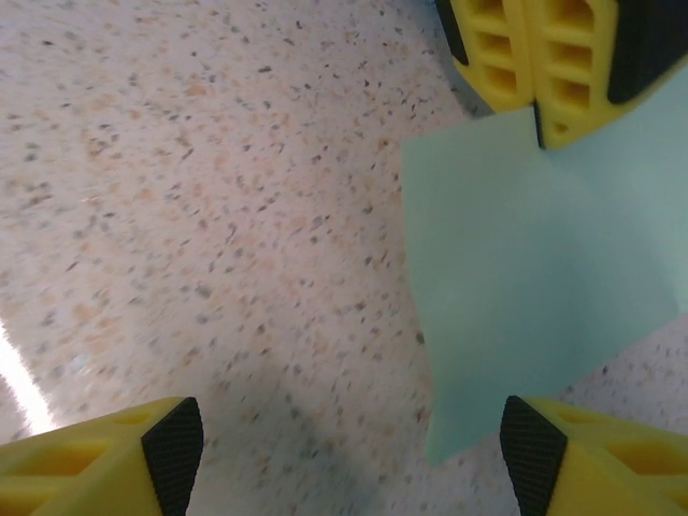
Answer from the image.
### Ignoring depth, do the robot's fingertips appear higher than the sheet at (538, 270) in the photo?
no

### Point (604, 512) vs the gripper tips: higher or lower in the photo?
lower

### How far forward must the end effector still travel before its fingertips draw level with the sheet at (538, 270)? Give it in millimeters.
67

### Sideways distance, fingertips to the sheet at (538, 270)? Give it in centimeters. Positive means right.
6.8

